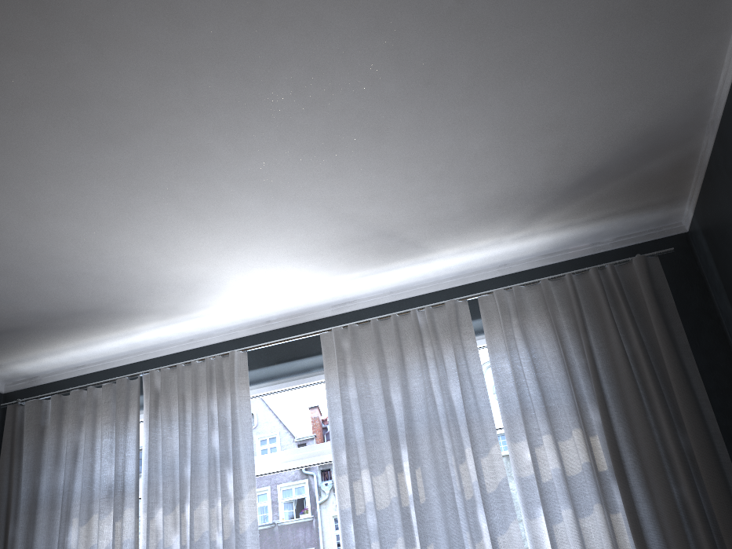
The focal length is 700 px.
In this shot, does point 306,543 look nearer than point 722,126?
No

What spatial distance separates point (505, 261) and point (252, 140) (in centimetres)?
176

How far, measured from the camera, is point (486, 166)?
3.07 m

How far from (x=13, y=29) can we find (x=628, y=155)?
248 cm

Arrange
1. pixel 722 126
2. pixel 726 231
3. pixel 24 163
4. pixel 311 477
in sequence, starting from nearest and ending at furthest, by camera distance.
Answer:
pixel 24 163 < pixel 722 126 < pixel 726 231 < pixel 311 477

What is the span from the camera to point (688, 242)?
3.73m

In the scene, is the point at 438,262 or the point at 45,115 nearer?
the point at 45,115

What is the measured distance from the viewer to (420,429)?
11.5 ft

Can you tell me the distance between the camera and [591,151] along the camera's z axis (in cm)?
308

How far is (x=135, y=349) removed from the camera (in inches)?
170

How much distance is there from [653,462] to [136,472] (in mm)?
2677

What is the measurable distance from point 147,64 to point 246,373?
6.65 feet

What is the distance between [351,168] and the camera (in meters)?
2.96

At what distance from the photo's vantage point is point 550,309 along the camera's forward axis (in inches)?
140

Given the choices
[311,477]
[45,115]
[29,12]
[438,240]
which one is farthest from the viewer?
[311,477]

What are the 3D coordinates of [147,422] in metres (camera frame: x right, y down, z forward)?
(-1.25, 0.84, 3.95)

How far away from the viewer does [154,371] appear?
158 inches

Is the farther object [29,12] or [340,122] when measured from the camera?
[340,122]

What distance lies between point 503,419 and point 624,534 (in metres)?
0.73

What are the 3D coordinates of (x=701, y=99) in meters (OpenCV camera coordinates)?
(1.36, -0.71, 2.86)

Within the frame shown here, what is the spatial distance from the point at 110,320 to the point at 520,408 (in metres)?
2.29

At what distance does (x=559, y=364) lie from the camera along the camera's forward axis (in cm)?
346

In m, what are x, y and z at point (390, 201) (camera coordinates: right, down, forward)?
(0.11, -0.34, 3.22)
